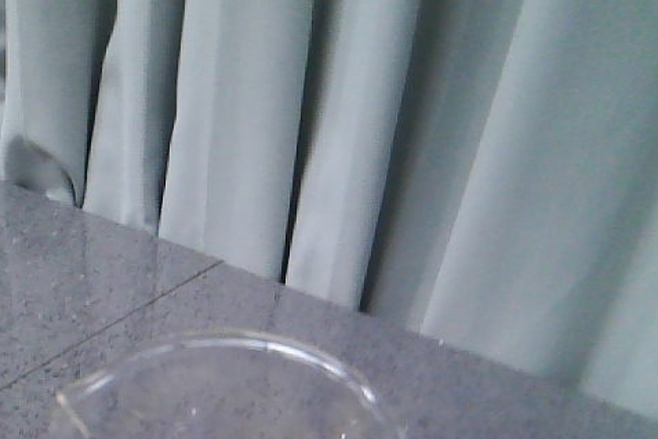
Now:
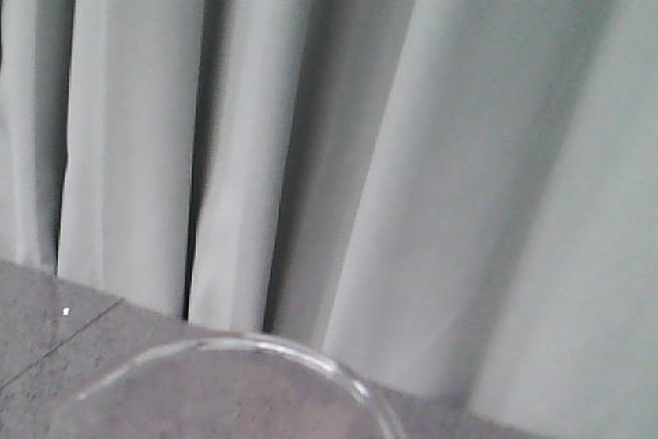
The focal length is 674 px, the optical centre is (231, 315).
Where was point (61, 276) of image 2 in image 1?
[162, 237]
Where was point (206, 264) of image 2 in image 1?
[307, 227]
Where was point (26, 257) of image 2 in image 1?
[131, 215]
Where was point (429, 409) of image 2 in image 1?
[537, 386]
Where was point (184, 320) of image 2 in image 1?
[281, 284]
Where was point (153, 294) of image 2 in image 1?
[252, 258]
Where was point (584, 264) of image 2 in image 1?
out of view
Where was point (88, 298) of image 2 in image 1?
[188, 258]
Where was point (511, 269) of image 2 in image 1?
[638, 241]
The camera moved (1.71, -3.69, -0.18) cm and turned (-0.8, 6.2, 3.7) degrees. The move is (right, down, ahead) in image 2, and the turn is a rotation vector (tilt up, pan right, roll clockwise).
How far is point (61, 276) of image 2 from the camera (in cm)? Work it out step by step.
Same point in image 1: (162, 237)
Lens distortion: small
With the camera's turn undone = (162, 237) rotated by (0.8, -6.2, -3.7) degrees = (82, 233)
Shift in y = 233 - 276 = -43 px
Pixels from centre = 233 - 315 = -82 px
Depth = (focal length · move down - pixels from centre · move ahead) / shift = (674 · (-3.69) - (-82) · (-0.18)) / (-43) = (-2487.06 - 14.76) / (-43) = -2501.82 / (-43) = 58.2 cm
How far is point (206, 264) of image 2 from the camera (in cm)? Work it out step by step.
Same point in image 1: (307, 227)
Lens distortion: small
With the camera's turn undone = (307, 227) rotated by (0.8, -6.2, -3.7) degrees = (228, 216)
Shift in y = 216 - 264 = -48 px
Pixels from centre = 216 - 315 = -99 px
Depth = (focal length · move down - pixels from centre · move ahead) / shift = (674 · (-3.69) - (-99) · (-0.18)) / (-48) = (-2487.06 - 17.82) / (-48) = -2504.88 / (-48) = 52.2 cm
